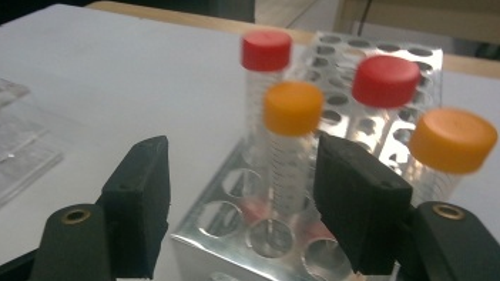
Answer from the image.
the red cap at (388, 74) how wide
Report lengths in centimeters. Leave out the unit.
2.0
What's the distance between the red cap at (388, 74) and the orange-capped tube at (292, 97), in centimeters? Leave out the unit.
3.3
